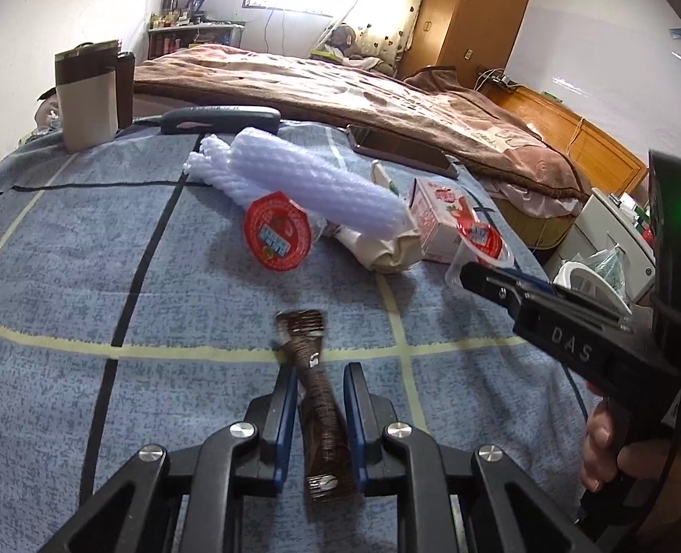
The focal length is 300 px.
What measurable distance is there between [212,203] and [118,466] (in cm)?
18.9

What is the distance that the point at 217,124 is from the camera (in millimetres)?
301

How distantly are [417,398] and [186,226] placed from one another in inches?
7.16

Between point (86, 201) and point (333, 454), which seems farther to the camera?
point (86, 201)

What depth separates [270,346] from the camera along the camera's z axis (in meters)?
0.146

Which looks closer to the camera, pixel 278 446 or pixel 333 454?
pixel 278 446

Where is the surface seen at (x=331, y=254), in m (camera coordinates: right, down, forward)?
(-0.006, -0.015, 0.205)

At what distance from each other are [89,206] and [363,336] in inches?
9.19

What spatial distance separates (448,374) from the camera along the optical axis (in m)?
0.161

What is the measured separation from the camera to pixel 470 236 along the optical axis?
0.580 ft

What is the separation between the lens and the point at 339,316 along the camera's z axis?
0.561 ft

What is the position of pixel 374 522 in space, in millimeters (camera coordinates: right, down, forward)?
(16, 101, 95)

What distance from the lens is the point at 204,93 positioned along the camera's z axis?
1.717 feet

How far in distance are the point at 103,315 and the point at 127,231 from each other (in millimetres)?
72

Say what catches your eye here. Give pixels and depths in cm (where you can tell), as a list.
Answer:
- blue checked bedspread [52,270]
- brown snack wrapper [315,387]: 12.2 cm

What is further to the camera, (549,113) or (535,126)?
(535,126)

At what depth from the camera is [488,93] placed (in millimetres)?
1738

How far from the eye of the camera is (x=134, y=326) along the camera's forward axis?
129mm
